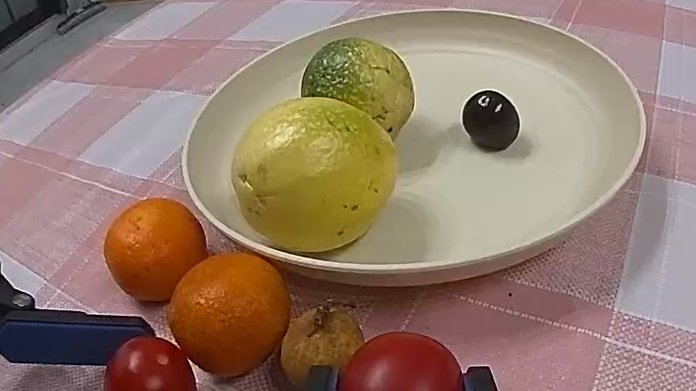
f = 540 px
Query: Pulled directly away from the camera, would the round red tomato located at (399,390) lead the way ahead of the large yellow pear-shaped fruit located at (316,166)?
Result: no
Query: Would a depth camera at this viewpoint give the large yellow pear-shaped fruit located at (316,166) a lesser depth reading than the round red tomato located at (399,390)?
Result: no
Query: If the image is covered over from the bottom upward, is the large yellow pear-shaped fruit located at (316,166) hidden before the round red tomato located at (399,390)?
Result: no
